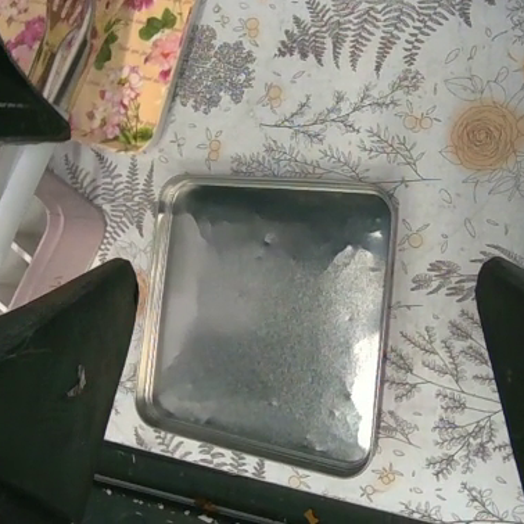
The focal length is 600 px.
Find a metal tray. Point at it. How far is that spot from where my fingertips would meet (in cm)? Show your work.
Where the fingertips would meet: at (306, 272), depth: about 14.9 cm
Metal tray: at (272, 264), depth: about 42.0 cm
Forward = object depth - fingertip depth = 42.0 - 14.9 = 27.1 cm
Right of the fingertips: about -2.5 cm
Down from the fingertips: about 2.8 cm
Distance = sqrt(forward^2 + right^2 + down^2) = sqrt(27.1^2 + (-2.5)^2 + 2.8^2) = 27.4 cm
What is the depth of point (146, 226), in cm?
47.1
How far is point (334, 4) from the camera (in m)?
0.427
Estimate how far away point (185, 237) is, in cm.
45.4
